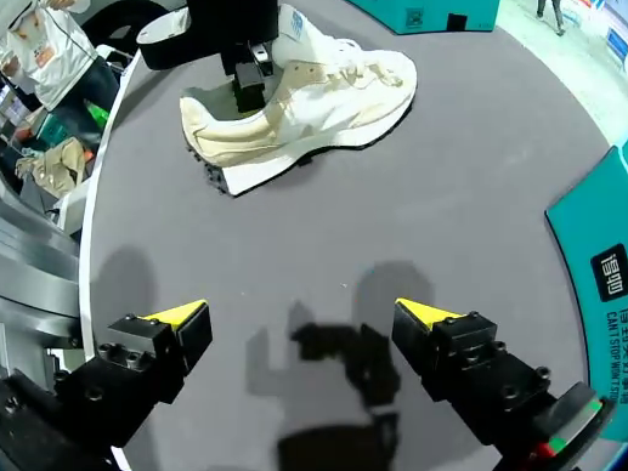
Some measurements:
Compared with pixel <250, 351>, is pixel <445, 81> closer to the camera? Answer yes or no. No
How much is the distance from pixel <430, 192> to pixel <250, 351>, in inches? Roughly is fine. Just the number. 9
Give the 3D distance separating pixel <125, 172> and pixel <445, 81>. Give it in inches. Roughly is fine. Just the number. 21
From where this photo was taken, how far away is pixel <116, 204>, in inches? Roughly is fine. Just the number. 12
